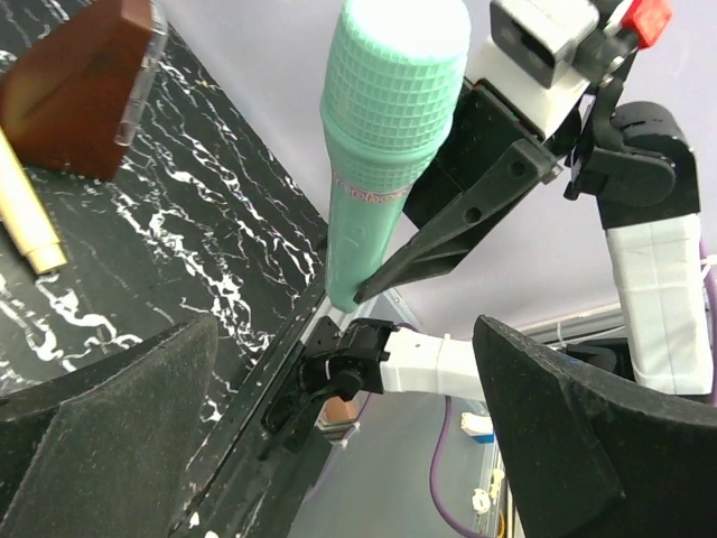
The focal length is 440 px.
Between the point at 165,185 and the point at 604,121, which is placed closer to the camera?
the point at 604,121

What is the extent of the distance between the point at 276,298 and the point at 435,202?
0.38 meters

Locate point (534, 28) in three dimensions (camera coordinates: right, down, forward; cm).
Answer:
(8.0, -10.6, 18.8)

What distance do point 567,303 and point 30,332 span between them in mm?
748

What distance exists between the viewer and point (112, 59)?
354mm

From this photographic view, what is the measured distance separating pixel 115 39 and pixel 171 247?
0.780 feet

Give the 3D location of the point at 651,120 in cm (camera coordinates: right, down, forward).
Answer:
(20.1, -10.1, 28.9)

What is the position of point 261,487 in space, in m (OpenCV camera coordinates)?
(-0.103, 0.249, 0.508)

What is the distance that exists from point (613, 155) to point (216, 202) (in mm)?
472

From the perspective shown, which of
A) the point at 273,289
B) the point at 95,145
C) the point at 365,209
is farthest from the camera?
the point at 273,289

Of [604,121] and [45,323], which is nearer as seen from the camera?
[604,121]

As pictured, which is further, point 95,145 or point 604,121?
point 95,145

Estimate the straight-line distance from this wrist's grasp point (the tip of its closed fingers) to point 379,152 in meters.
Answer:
0.06

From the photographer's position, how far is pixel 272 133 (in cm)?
70.8

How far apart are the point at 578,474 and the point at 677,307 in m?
0.33

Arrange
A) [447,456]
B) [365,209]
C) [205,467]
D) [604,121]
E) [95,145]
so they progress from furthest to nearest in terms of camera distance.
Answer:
[447,456], [205,467], [95,145], [604,121], [365,209]

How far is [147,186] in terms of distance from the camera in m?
0.52

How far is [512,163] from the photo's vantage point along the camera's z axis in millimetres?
222

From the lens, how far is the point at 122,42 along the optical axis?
0.34 m

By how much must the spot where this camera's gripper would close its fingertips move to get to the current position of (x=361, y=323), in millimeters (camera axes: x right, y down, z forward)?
(16, 45, 402)

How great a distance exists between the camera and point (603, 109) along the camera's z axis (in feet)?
0.90

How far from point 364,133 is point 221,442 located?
0.45m

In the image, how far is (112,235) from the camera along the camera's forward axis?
0.47m

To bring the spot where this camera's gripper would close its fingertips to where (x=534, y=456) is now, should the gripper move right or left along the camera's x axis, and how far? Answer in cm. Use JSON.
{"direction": "right", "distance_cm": 4.5}

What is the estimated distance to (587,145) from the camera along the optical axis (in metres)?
0.29

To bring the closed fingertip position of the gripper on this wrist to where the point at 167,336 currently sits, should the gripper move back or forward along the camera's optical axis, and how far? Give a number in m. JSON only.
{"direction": "back", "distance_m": 0.031}

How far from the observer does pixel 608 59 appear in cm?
19.2
